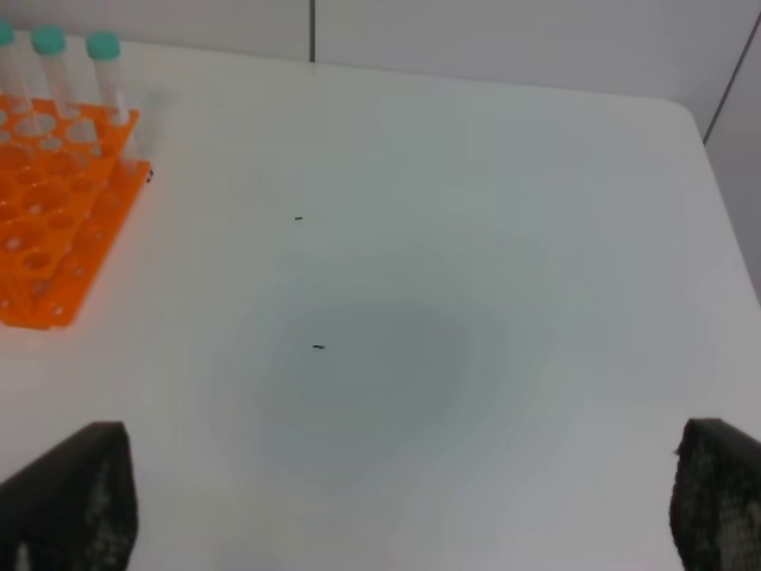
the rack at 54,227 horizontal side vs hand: Left.
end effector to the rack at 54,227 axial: 13.5 inches.
